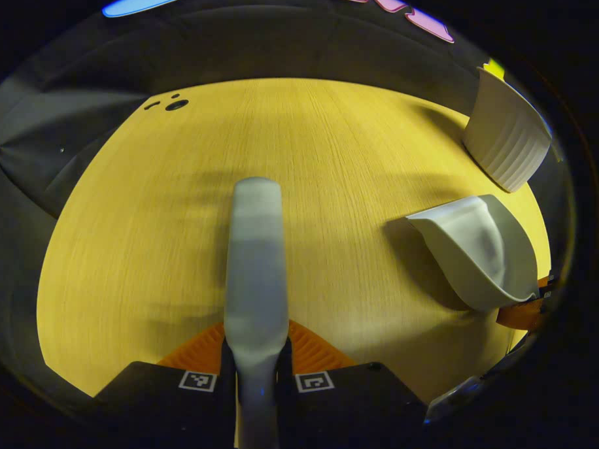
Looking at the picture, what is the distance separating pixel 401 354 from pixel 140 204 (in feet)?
1.077

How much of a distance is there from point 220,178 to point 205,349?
0.192m

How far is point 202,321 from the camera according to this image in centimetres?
14.0

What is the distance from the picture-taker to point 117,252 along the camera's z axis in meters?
0.158

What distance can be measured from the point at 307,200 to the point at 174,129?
263 millimetres

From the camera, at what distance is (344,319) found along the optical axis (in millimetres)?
154

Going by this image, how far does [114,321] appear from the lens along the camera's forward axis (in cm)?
12.1

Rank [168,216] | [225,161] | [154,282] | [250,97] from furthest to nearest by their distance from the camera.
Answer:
1. [250,97]
2. [225,161]
3. [168,216]
4. [154,282]

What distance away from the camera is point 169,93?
36.3cm

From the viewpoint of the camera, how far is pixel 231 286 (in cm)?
11.0

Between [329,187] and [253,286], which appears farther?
[329,187]

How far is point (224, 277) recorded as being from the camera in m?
0.163

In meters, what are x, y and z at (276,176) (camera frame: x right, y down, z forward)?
(-0.023, -0.060, 0.222)

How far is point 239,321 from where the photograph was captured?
9.9 cm

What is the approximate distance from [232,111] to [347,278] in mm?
329

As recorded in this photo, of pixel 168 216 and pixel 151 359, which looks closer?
pixel 151 359

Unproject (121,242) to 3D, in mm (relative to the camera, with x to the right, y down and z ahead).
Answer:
(-189, 23, 164)

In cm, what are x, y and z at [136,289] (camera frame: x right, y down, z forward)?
(-15.0, 7.1, 14.4)

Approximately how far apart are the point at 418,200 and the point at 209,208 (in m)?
0.238

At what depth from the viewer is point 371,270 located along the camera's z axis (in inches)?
7.00

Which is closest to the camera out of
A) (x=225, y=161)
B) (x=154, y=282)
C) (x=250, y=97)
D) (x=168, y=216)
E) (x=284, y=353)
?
(x=284, y=353)

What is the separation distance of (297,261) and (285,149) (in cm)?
15.6

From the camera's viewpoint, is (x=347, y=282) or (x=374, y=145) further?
(x=374, y=145)
